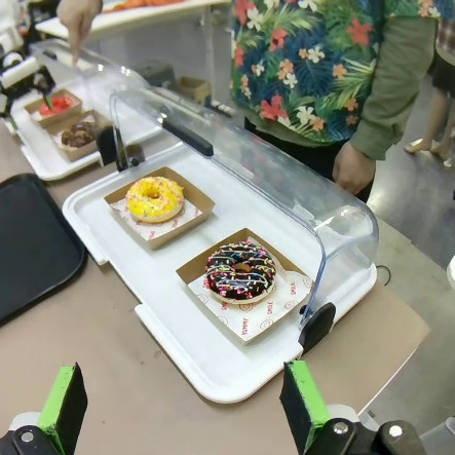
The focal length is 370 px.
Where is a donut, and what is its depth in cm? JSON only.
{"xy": [241, 271], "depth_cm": 47.8}
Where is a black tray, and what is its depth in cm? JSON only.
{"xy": [6, 249], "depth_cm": 57.3}
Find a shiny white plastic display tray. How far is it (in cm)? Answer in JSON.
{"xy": [225, 370], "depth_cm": 42.3}
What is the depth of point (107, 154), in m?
0.668
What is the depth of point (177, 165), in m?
0.668
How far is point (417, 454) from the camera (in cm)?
7.3
